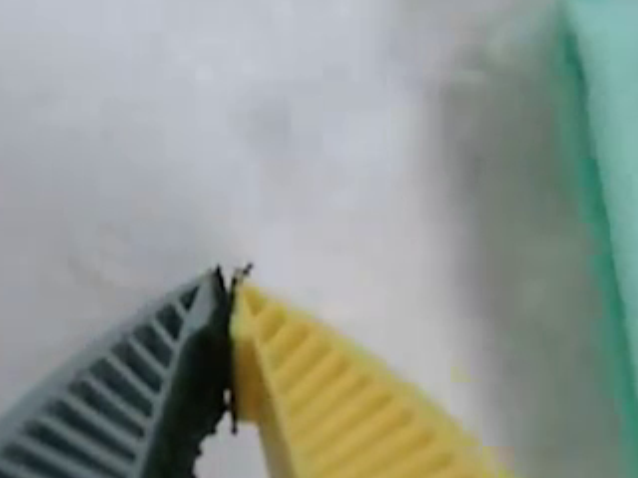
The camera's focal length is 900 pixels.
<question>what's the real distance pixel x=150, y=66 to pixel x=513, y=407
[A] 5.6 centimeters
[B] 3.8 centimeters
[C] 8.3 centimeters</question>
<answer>C</answer>
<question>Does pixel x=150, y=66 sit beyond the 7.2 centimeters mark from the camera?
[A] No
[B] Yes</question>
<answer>B</answer>
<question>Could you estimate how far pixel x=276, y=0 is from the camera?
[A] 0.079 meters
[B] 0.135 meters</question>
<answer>B</answer>
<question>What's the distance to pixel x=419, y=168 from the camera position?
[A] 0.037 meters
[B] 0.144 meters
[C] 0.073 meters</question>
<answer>B</answer>
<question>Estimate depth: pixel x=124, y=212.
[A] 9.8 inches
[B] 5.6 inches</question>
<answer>B</answer>
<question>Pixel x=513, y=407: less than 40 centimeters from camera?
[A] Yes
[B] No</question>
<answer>A</answer>
